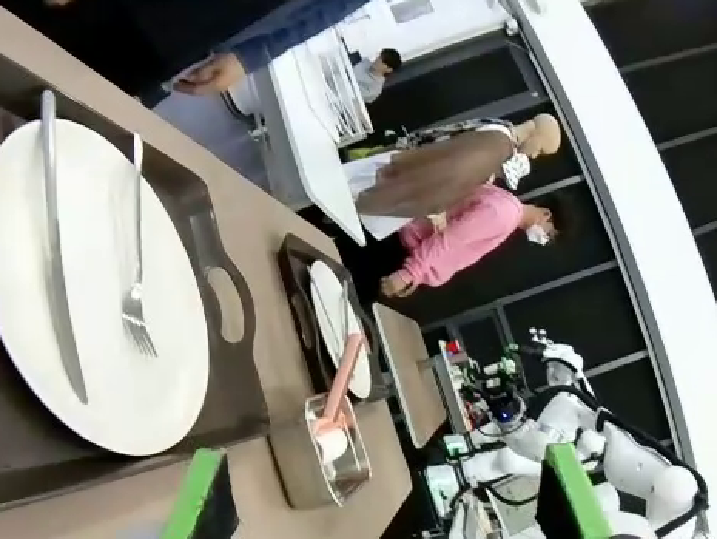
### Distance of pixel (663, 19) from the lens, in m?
4.6 m

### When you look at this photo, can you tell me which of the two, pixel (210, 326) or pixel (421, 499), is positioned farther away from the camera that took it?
pixel (421, 499)

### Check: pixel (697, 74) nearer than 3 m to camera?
no

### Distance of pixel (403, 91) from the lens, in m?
5.3 m

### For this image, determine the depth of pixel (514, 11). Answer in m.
4.9 m

